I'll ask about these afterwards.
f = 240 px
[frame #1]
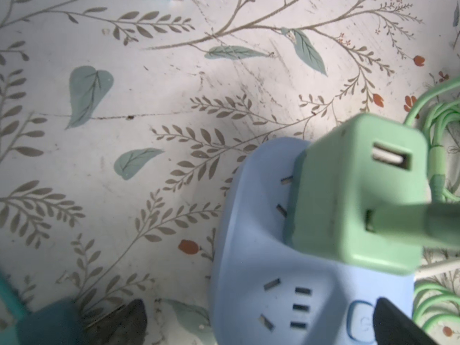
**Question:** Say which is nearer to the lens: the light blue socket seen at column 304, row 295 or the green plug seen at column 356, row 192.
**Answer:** The green plug.

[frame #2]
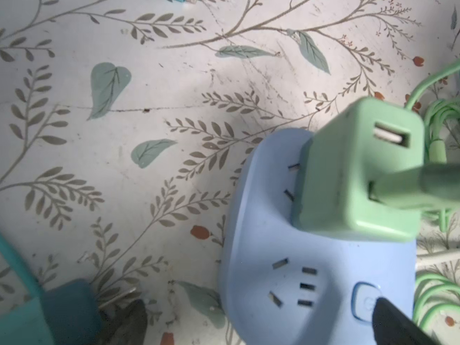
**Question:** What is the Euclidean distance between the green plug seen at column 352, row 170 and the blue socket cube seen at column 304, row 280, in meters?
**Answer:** 0.06m.

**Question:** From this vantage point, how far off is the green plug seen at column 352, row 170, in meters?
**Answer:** 0.07m.

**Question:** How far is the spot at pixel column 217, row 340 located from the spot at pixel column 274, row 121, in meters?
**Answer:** 0.12m.

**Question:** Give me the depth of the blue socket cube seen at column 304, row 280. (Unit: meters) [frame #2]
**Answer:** 0.10m.

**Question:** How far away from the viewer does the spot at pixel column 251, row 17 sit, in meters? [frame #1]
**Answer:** 0.15m.

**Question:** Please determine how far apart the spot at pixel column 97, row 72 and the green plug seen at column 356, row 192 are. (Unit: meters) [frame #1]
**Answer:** 0.13m.

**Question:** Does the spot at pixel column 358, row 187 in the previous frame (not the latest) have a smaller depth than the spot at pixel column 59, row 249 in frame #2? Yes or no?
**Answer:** Yes.

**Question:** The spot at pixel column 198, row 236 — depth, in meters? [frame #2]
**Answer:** 0.13m.

